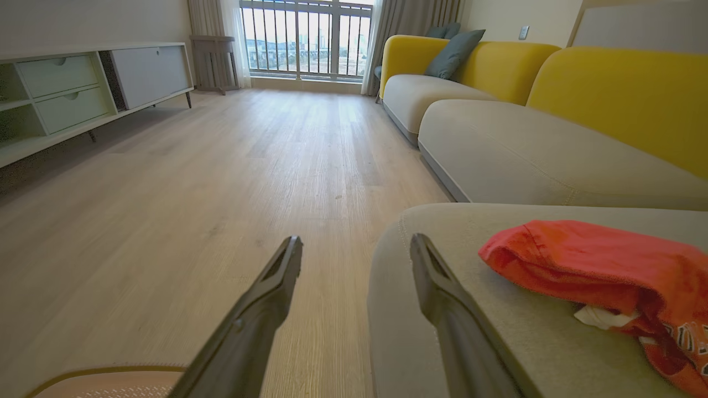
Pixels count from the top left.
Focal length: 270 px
Can you tell me which is farther away, the garment at <597, 267> or the low pale cabinet at <67, 94>?
Options: the garment | the low pale cabinet
the low pale cabinet
What's the distance to the point at <123, 280> from the camera position?
Options: 0.75 m | 1.54 m
0.75 m
Is the point at <117, 130> in excess of 4 m from the lens?
Options: No | Yes
No
